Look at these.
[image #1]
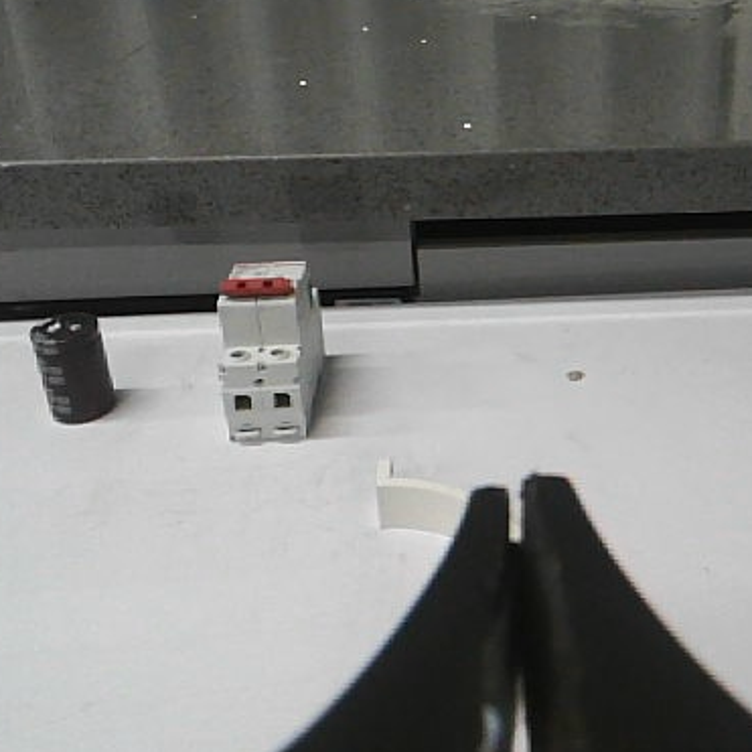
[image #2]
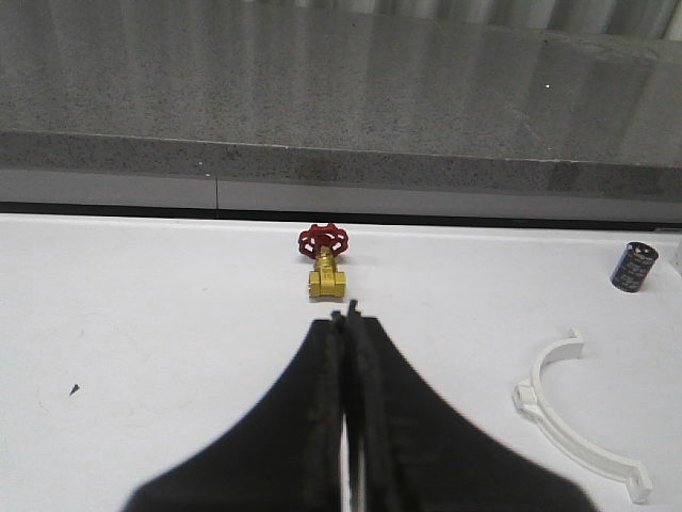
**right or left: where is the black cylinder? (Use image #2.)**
Right.

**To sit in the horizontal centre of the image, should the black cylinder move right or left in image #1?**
Right.

